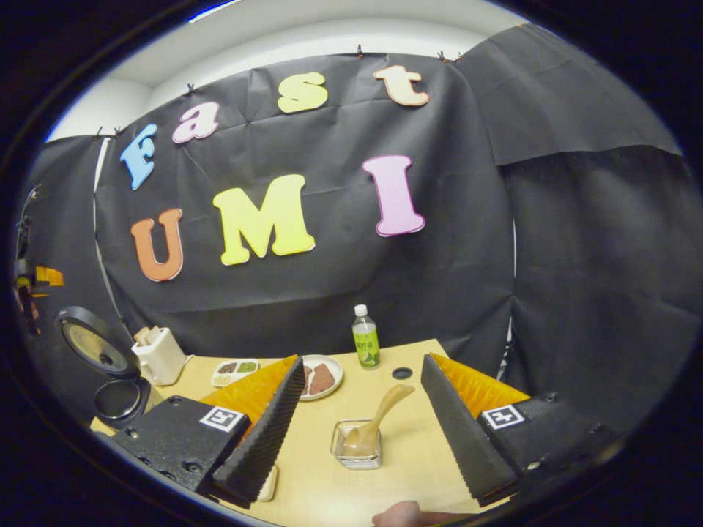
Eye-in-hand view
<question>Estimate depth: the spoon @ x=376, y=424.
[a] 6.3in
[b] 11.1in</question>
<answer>b</answer>
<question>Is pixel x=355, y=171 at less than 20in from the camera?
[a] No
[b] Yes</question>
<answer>a</answer>
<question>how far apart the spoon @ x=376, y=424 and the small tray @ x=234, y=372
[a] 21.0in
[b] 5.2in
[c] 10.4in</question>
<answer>a</answer>
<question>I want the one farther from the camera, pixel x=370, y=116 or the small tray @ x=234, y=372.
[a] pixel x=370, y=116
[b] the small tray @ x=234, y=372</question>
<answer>a</answer>
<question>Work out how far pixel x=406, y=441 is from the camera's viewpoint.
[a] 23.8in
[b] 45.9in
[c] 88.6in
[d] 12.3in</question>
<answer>d</answer>
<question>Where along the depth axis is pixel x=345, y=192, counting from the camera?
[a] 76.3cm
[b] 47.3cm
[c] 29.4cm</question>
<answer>a</answer>
